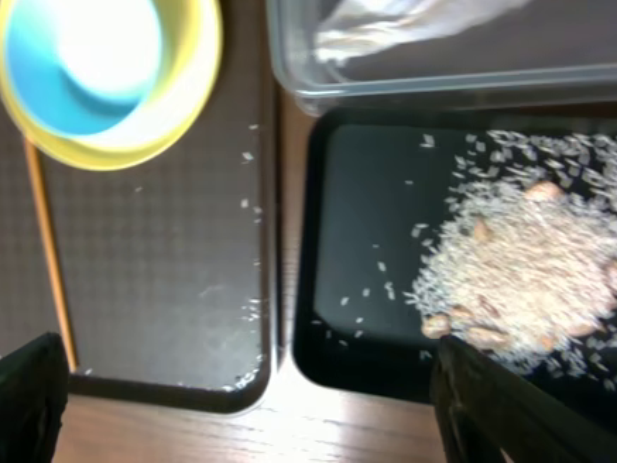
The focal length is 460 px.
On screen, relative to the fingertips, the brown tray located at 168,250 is higher.
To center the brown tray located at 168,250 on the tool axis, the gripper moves 6.2 centimeters to the left and 11.2 centimeters down.
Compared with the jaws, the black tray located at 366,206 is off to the right.
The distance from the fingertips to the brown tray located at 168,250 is 27.7 centimeters.
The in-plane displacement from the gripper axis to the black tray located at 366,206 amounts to 8.5 centimeters to the right and 6.3 centimeters down.
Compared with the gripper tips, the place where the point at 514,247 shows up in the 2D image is higher.
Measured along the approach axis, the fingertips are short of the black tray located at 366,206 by 22.3 centimeters.
